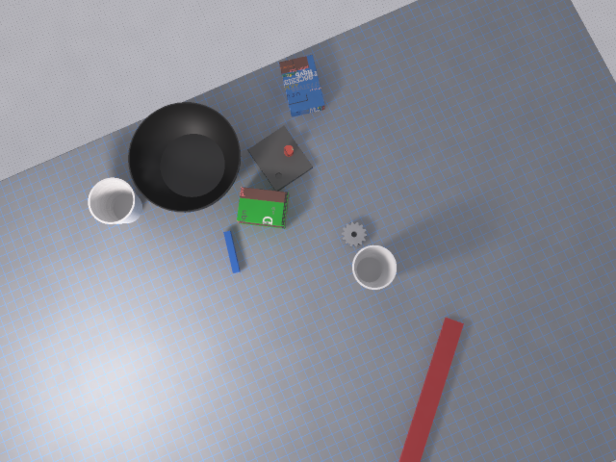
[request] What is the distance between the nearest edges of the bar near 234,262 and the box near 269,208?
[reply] 2.0cm
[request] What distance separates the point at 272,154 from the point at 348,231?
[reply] 19.4cm
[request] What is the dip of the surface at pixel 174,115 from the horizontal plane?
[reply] 64 deg
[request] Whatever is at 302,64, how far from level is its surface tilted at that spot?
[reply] 0 deg
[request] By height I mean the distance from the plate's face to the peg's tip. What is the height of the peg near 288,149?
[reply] 1.5cm
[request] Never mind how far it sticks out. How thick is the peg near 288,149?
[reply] 1.7cm
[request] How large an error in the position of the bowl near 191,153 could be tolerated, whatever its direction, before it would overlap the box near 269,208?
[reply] 1.5cm
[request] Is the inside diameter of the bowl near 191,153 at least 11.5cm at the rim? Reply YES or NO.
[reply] YES
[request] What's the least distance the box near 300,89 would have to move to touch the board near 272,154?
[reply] 2.2cm
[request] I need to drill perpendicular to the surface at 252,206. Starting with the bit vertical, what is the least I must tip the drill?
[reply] 0 deg
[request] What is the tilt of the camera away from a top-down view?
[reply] 7 deg
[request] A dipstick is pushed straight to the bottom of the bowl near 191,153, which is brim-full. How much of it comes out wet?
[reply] 6.1cm
